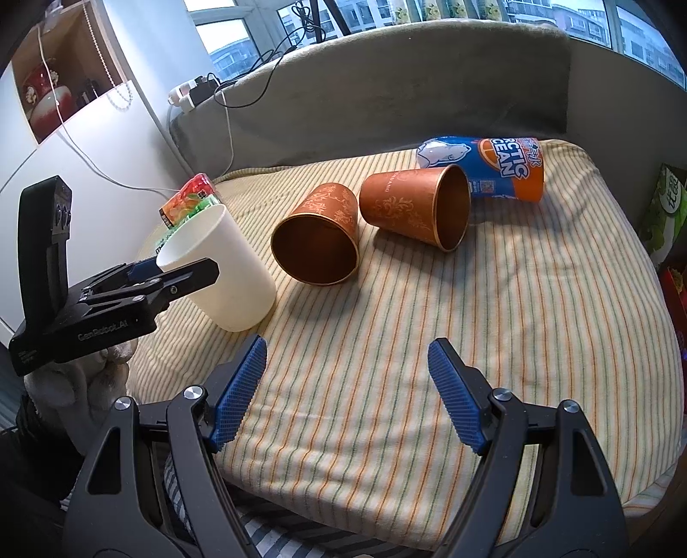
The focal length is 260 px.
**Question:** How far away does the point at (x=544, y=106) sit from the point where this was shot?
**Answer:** 265 mm

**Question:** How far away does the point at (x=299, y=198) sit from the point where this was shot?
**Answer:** 356 mm

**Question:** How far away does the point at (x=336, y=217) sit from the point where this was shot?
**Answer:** 198 mm

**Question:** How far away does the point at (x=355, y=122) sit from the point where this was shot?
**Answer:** 400 mm

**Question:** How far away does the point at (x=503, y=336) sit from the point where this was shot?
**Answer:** 150 mm

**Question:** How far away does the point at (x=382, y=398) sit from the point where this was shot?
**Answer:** 153 mm

